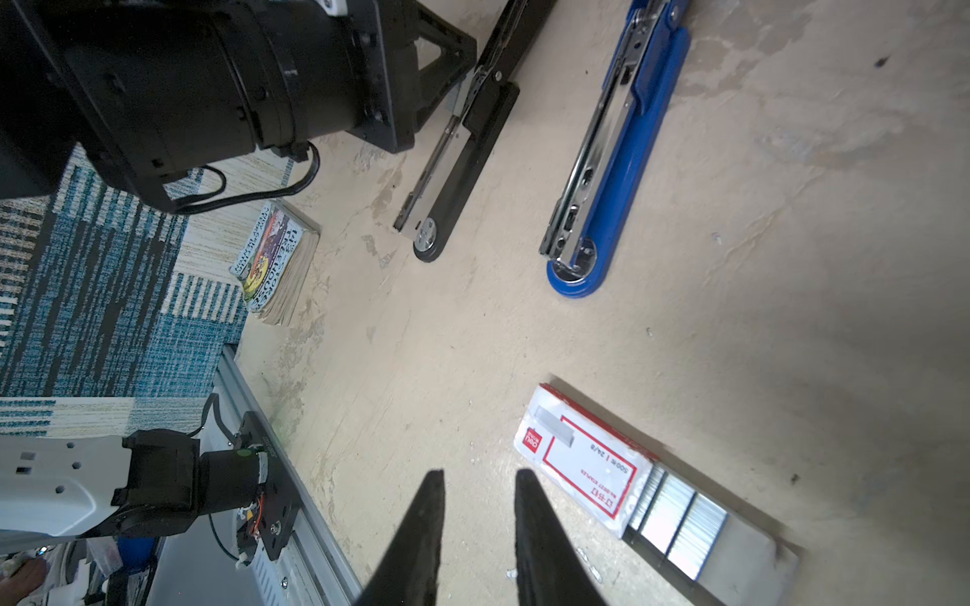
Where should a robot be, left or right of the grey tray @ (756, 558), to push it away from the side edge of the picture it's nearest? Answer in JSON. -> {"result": "right"}
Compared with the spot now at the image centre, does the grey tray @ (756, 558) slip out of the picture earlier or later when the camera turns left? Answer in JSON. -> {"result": "earlier"}
